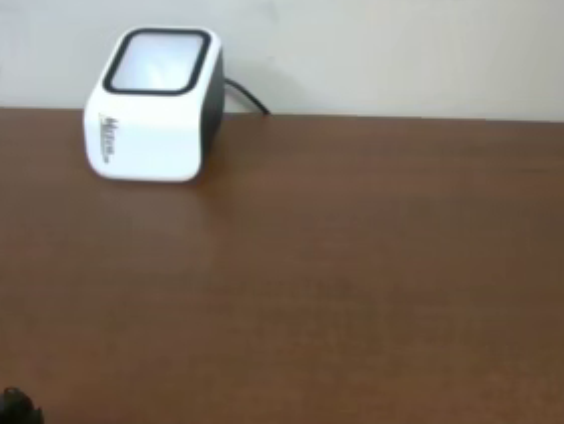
[request] Which is farther out, the surface at (15, 416) or the surface at (55, 338)?
[reply] surface at (55, 338)
[request] What is the true 3D distance from the surface at (504, 350) to the surface at (542, 304), in centimetres?
[reply] 5.0
[request] I'm trying to figure out if the surface at (344, 404) or the surface at (542, 304) is closer to the camera. Which?
[reply] surface at (344, 404)
